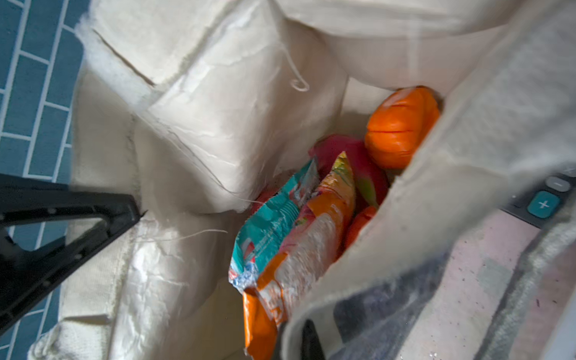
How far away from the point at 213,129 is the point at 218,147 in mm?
15

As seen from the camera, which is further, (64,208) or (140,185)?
(140,185)

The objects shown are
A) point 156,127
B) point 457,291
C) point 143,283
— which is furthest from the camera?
point 457,291

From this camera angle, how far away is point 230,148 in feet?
0.486

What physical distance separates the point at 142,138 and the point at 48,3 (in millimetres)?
492

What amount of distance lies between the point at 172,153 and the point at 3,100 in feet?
1.582

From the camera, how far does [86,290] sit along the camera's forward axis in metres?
0.149

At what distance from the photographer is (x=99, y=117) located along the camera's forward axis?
0.422ft

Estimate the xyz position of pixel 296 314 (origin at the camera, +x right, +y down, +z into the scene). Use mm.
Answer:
(3, 42, 84)

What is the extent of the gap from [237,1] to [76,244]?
12.5 cm

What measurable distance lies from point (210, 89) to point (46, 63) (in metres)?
0.526

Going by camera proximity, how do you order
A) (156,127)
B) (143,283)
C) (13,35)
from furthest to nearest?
1. (13,35)
2. (143,283)
3. (156,127)

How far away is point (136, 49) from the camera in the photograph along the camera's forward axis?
115mm

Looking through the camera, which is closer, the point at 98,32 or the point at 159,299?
the point at 98,32

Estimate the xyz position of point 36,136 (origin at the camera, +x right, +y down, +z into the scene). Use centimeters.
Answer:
(-44.4, -7.2, 47.0)

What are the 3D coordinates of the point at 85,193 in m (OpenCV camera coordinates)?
(-0.090, 0.006, 0.117)

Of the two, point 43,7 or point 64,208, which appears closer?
point 64,208

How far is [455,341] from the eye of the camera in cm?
27.9

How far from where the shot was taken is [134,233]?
0.153m

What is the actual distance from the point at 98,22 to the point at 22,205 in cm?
7.5

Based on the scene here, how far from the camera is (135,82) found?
0.404ft

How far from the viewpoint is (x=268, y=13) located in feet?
0.322

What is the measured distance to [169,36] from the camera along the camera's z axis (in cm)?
10.9
